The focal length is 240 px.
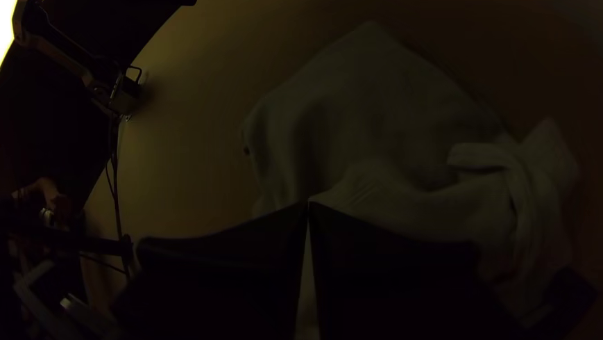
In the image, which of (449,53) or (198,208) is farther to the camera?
(198,208)

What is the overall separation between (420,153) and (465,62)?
115mm

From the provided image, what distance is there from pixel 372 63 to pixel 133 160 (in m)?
0.435

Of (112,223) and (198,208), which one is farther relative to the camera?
(112,223)

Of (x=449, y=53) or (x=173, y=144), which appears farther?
(x=173, y=144)

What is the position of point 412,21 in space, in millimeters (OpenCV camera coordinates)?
(116, -151, 193)

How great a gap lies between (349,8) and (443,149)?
209mm

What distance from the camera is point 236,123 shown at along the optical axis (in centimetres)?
26.2

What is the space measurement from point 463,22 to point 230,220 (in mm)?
319

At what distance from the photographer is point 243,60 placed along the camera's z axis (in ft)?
0.943

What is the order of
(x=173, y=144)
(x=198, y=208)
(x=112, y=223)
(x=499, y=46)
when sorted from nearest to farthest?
(x=499, y=46)
(x=198, y=208)
(x=173, y=144)
(x=112, y=223)

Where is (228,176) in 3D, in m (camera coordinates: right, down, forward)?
(-0.078, 0.008, 0.249)

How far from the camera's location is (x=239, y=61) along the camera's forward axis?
0.952ft

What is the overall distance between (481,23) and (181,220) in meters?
0.413

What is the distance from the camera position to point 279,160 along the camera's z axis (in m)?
0.174

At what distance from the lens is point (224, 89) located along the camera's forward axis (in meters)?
0.289

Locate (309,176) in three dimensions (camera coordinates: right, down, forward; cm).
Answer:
(0.5, 0.5, 16.3)

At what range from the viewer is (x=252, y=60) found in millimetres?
278

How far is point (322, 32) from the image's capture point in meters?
0.240

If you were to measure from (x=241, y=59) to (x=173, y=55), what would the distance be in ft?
0.789

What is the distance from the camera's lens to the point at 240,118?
10.25 inches

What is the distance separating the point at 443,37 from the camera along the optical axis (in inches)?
6.87

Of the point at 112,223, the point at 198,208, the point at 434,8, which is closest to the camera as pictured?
the point at 434,8
